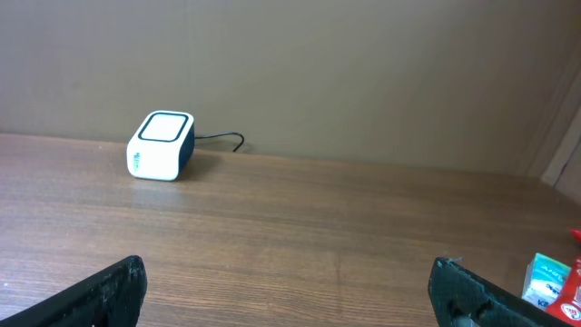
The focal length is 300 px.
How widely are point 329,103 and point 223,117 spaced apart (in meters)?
0.224

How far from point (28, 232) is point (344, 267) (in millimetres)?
397

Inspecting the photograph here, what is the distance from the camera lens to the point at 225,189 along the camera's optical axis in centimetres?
49.6

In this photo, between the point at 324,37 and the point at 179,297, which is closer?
the point at 179,297

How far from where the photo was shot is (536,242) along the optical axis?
0.432 m

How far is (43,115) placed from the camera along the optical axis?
25.00 inches

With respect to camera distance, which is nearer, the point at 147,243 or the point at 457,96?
the point at 147,243

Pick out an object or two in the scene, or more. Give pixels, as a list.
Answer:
- thin dark cable [241, 137]

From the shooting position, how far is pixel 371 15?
53.0 centimetres

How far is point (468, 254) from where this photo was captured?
394mm

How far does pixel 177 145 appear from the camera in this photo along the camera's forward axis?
1.625ft

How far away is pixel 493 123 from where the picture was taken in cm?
60.8

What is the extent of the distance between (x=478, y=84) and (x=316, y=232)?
1.478ft

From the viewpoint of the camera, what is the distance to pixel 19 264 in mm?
321

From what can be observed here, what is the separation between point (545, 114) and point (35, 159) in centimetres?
100.2

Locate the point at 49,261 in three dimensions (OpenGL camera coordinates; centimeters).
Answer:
(-26.8, -11.1, -32.8)

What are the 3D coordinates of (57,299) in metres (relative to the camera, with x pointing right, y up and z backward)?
(-0.051, -0.030, -0.065)

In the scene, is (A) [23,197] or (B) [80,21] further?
(B) [80,21]
